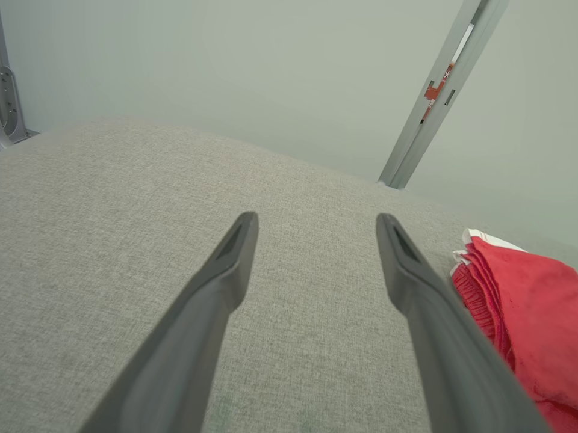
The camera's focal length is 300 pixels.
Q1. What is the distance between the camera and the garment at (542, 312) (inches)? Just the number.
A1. 8.3

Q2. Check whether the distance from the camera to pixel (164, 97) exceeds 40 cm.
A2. Yes

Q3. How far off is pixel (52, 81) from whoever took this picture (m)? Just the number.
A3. 0.737

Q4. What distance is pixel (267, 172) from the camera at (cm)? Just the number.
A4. 36.5

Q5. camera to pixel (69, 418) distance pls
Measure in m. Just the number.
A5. 0.145

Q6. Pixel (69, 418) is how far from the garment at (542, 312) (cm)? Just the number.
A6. 31.0

